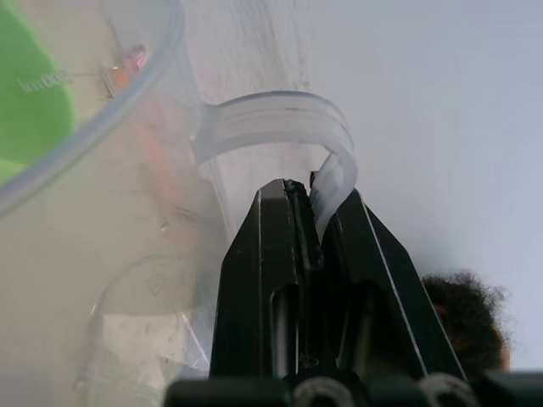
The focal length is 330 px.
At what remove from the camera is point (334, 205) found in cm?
7.2

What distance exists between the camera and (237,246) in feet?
0.220

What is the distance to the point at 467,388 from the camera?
62mm

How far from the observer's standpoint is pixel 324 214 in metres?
0.071

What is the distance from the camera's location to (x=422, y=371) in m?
0.068

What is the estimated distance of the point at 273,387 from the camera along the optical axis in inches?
2.35

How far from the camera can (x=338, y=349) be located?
7.0 cm

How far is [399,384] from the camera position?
0.062m

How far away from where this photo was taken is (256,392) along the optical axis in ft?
0.192

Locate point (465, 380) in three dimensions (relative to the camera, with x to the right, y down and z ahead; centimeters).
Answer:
(3.9, 3.6, 6.6)
